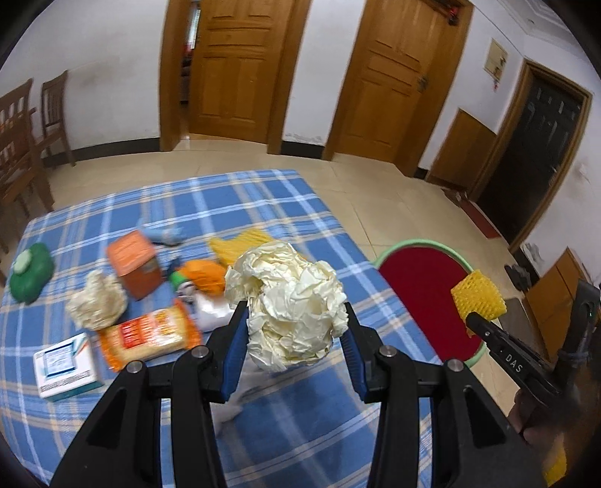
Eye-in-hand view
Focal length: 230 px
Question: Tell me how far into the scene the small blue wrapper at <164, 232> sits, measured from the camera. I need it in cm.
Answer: 24.1 cm

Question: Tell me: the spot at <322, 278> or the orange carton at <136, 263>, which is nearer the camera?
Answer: the spot at <322, 278>

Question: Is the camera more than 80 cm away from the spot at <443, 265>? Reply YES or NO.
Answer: NO

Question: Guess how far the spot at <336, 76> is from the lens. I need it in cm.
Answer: 135.0 cm

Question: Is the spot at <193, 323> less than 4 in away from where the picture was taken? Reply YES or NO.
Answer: NO

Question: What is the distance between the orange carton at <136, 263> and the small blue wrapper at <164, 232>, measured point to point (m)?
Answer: 0.073 m

